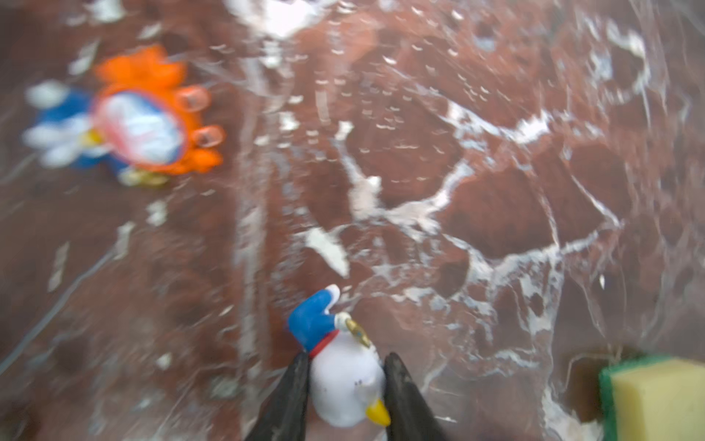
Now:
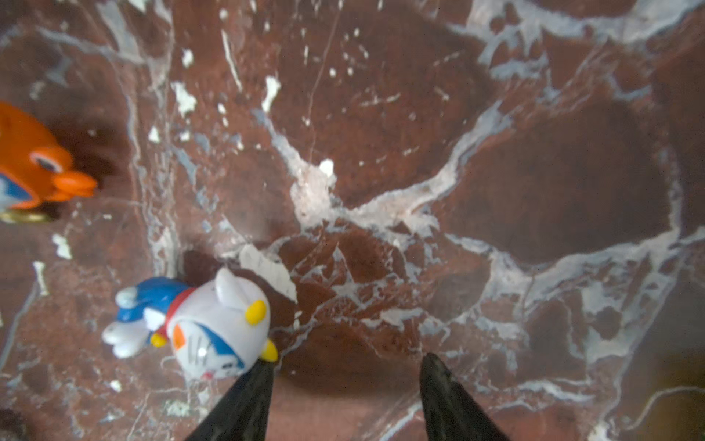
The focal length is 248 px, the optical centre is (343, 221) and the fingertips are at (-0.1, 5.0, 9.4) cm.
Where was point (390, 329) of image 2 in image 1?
[411, 304]
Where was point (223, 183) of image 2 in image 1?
[305, 180]
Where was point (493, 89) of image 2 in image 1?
[463, 152]
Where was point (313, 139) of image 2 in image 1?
[366, 162]
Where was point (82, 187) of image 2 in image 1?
[207, 163]
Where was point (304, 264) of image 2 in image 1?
[355, 247]
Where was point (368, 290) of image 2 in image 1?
[397, 271]
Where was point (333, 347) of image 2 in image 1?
[370, 319]
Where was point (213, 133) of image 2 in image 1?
[304, 147]
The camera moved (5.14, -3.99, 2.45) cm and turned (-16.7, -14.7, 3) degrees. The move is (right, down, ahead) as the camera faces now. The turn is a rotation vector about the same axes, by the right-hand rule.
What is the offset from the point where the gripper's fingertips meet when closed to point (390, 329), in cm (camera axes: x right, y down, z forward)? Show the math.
In image 1: (411, 304)
Lens distortion: small
With the camera's turn undone = (411, 304) rotated by (16.7, 14.7, -3) degrees = (483, 228)
Parallax in y = 228 - 329 = -101 px
Pixels from centre = 228 - 221 = 7 px
Depth = (focal length * move down - pixels from centre * move ahead) / parallax = (248 * (-3.99) - 7 * 2.45) / (-101) = (-989.52 - 17.15) / (-101) = -1006.67 / (-101) = 10.0 cm
Right of the camera ≈ 1.9 cm
Down from the camera ≈ 4.0 cm
Offset = (right, down, depth) - fingertips = (1.9, 4.0, 10.0) - (-0.1, 5.0, 9.4) = (2.0, -1.0, 0.6) cm
Between the fingers? maybe
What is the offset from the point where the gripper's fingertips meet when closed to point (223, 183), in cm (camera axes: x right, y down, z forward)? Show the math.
In image 1: (305, 180)
Lens distortion: small
With the camera's turn undone = (305, 180) rotated by (16.7, 14.7, -3) degrees = (365, 100)
Parallax in x = 365 - 223 = 142 px
Pixels from centre = 365 - 343 = 22 px
Depth = (focal length * move right - pixels from centre * move ahead) / parallax = (248 * 5.14 - 22 * 2.45) / 142 = (1274.72 - 53.9) / 142 = 1220.82 / 142 = 8.6 cm
Right of the camera = (x - centre x) * depth / focal length = (223 - 343) * 8.6 / 248 = -4.2 cm
Down from the camera = (y - centre y) * depth / focal length = (183 - 221) * 8.6 / 248 = -1.3 cm
Offset = (right, down, depth) - fingertips = (-4.2, -1.3, 8.6) - (-0.1, 5.0, 9.4) = (-4.1, -6.3, -0.8) cm
Between the fingers? no
